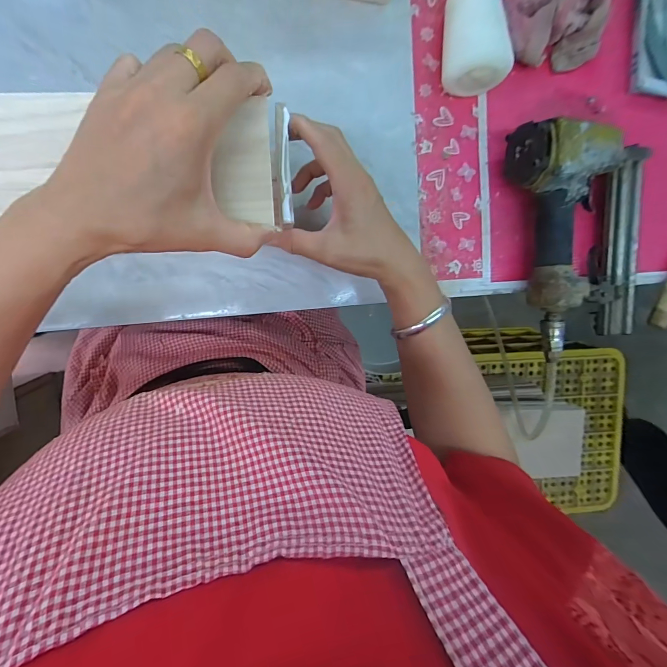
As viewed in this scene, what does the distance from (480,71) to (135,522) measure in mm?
465

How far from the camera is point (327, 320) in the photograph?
484 millimetres

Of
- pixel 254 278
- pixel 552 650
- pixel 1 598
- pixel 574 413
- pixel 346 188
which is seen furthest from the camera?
pixel 574 413

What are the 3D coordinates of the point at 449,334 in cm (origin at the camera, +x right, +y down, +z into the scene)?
(10.1, -0.1, 33.9)

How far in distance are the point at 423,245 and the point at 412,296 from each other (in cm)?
12.9

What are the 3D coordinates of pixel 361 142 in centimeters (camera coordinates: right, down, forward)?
(2.8, -20.3, 37.8)

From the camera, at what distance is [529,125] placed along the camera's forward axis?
37.4cm

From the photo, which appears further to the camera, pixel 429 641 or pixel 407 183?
pixel 407 183

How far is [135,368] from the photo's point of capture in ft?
1.266

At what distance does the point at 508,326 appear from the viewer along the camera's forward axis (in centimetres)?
109.7

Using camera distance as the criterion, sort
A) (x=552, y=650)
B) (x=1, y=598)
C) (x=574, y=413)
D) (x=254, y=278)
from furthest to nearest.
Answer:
(x=574, y=413) → (x=254, y=278) → (x=552, y=650) → (x=1, y=598)

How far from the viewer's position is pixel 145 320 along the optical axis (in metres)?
0.380

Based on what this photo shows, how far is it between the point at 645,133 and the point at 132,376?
699 millimetres

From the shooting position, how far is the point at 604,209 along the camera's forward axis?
1.414ft

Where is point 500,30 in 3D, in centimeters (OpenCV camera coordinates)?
(15.9, -29.3, 34.7)

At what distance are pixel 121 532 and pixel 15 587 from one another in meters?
0.039

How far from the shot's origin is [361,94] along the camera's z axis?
1.207ft

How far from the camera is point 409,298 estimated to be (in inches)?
12.58

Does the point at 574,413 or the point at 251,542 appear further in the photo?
the point at 574,413

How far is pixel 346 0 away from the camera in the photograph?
1.169ft

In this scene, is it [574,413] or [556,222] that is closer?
[556,222]

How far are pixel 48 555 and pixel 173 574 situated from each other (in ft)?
0.175

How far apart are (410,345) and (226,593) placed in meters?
0.242
